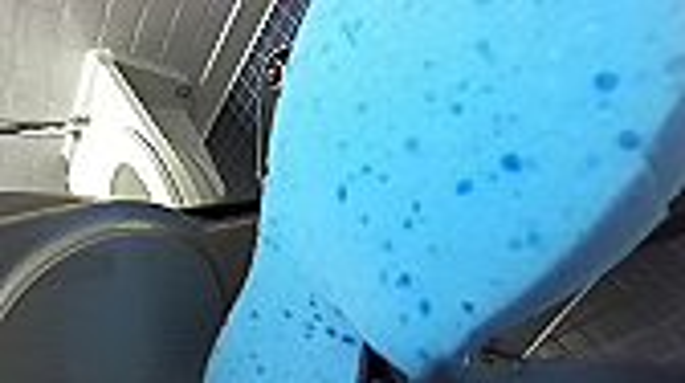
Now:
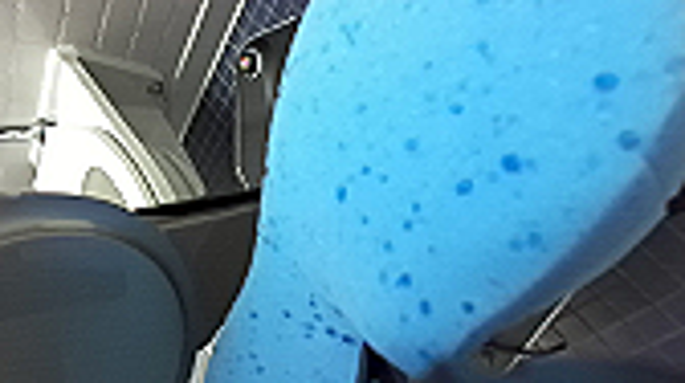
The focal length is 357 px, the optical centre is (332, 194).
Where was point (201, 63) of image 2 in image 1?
[227, 67]
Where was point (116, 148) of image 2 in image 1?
[145, 147]
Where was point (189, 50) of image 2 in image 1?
[217, 55]
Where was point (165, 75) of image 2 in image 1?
[193, 79]
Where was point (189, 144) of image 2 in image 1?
[210, 144]
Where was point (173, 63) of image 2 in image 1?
[201, 66]
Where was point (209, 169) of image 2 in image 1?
[229, 169]
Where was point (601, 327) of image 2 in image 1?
[605, 344]
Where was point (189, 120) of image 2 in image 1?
[213, 120]
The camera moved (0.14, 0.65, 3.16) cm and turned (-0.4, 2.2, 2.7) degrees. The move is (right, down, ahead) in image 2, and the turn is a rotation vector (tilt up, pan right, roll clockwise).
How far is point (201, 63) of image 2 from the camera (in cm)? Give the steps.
In image 1: (227, 67)
Lens distortion: small
Corrected for the turn = (227, 67) rotated by (0.4, -2.2, -2.7) degrees = (206, 68)
Disparity in x = 206 - 201 = 5 px, too small to triangulate
Depth by eye ~ 105.2 cm
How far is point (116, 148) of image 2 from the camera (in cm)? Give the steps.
In image 1: (145, 147)
Lens distortion: small
Corrected for the turn = (145, 147) rotated by (0.4, -2.2, -2.7) degrees = (125, 153)
Disparity in x = 125 - 116 = 9 px, too small to triangulate
Depth by eye ~ 74.3 cm
